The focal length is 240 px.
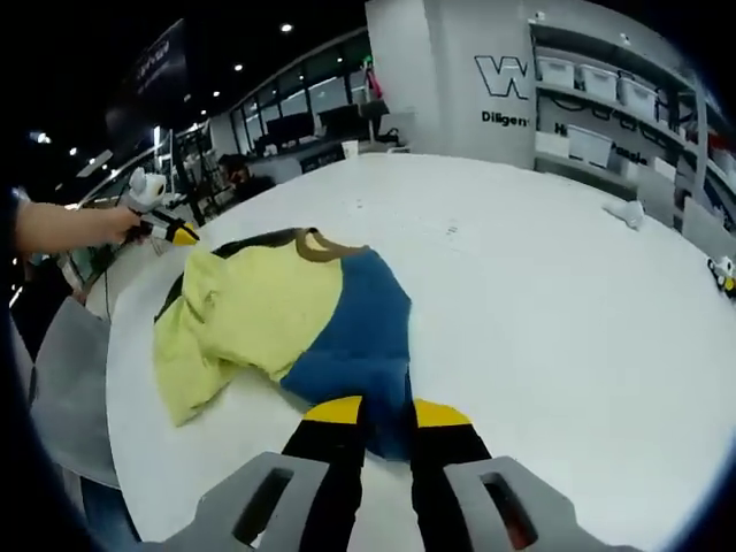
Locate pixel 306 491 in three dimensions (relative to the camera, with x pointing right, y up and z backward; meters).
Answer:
(-0.020, -0.053, -0.045)

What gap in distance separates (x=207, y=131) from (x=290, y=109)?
2435 millimetres

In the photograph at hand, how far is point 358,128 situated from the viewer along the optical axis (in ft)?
8.434

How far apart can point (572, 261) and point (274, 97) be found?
231.75 inches

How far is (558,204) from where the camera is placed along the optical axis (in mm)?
431

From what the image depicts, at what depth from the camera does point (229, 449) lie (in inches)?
5.53

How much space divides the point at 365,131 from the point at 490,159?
4.795ft

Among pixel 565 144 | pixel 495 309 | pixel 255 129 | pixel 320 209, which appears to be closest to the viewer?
pixel 495 309

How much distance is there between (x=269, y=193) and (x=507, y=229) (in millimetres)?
714

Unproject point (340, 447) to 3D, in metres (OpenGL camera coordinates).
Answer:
(-0.014, -0.053, -0.068)

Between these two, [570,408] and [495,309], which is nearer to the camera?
[570,408]

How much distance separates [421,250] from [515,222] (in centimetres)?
19.5

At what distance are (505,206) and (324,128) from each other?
154.74 inches

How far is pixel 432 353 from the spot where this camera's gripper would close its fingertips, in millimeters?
82

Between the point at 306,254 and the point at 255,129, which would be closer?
the point at 306,254

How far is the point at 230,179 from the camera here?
11.456 ft

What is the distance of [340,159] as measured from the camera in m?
2.269

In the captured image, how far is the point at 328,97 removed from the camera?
3.137 meters

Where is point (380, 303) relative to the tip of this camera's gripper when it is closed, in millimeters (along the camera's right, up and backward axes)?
(-13, 41, -104)

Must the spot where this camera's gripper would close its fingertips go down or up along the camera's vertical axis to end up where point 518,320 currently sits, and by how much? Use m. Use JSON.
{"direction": "up", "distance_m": 0.023}

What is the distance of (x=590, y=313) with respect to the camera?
20.0 centimetres

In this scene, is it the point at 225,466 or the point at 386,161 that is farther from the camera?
the point at 386,161

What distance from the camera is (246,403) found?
0.177 meters

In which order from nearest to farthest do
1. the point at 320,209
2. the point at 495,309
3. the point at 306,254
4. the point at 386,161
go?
the point at 495,309 < the point at 306,254 < the point at 320,209 < the point at 386,161

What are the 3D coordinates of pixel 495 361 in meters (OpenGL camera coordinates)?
(0.097, -0.063, -0.186)

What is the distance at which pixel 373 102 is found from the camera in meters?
2.020

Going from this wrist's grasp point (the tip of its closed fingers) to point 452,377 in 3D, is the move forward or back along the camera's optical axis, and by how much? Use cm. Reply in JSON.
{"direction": "forward", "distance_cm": 5.4}
